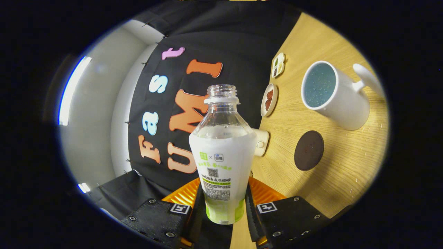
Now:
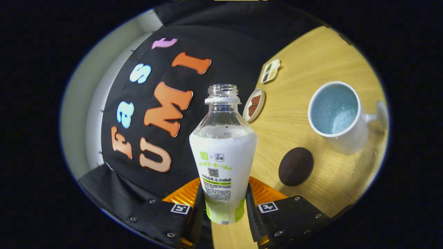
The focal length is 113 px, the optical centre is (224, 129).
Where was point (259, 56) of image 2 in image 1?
[267, 53]
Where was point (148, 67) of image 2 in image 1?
[164, 77]
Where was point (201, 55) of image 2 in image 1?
[211, 59]
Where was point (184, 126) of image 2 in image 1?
hidden
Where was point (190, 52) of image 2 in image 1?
[200, 58]
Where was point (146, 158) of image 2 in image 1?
[174, 162]
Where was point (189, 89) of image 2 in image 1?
hidden
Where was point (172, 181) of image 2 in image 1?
hidden
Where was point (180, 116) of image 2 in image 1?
hidden
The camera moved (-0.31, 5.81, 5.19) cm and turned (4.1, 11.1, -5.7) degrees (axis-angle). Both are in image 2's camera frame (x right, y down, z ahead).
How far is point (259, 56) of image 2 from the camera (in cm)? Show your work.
Match in image 1: (267, 53)
Lens distortion: too large to triangulate
Estimated depth ≈ 69.8 cm
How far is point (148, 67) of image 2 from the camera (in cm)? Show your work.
Match in image 1: (164, 77)
Lens distortion: too large to triangulate
Estimated depth ≈ 61.5 cm
